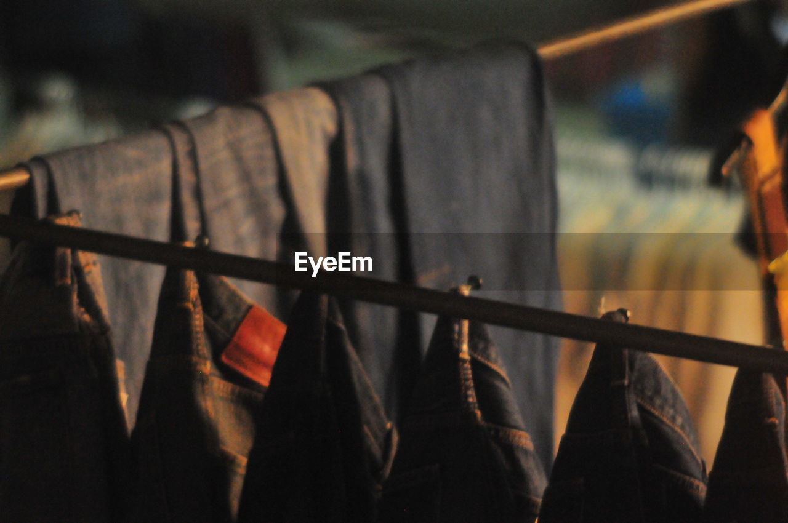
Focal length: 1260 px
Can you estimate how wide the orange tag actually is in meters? 0.05 m
